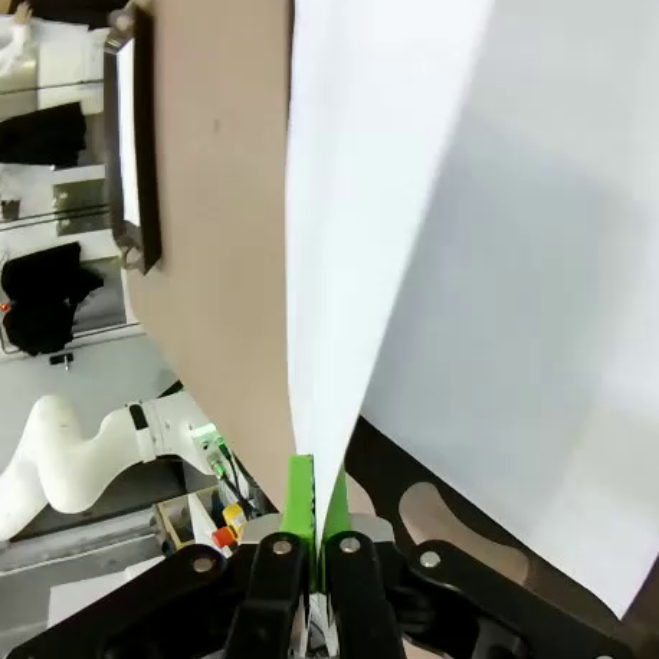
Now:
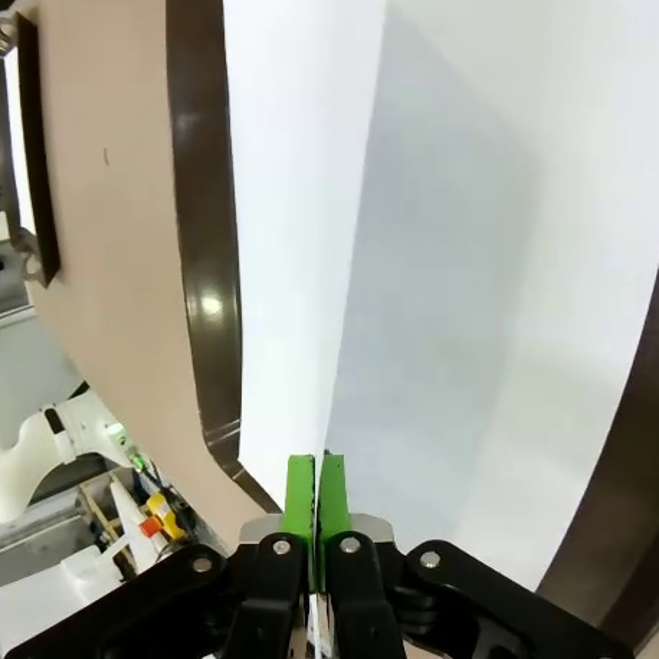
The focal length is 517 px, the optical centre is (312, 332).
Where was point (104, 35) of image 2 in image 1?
[222, 8]
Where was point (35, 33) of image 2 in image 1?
[151, 25]
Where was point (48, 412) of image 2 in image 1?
[133, 407]
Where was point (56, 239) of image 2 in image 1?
[160, 226]
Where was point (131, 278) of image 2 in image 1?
[234, 249]
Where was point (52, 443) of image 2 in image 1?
[133, 439]
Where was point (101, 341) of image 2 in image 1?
[196, 326]
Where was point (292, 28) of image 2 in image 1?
out of view
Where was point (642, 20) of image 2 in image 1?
out of view
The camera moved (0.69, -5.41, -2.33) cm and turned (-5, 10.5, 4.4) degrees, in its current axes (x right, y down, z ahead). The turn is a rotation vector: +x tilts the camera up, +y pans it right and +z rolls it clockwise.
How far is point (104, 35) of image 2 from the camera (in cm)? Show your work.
In image 1: (222, 8)
Lens distortion: too large to triangulate
Depth: about 35.8 cm
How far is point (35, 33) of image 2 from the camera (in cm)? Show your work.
In image 1: (151, 25)
Lens distortion: too large to triangulate
Depth: about 50.4 cm
